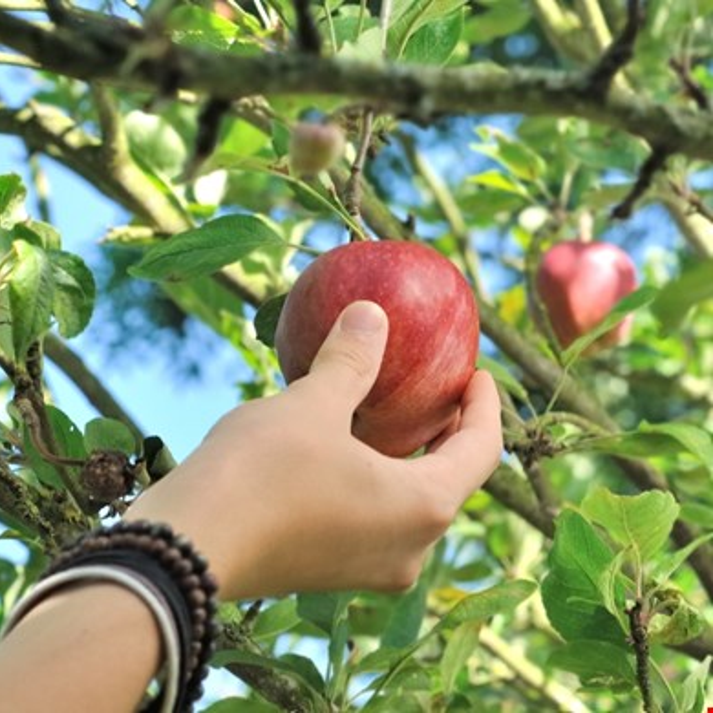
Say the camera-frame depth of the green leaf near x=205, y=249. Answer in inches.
approx. 39.0 in
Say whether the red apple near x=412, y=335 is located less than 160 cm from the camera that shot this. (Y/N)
Y
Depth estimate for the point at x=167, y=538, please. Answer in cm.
approx. 74.0 cm
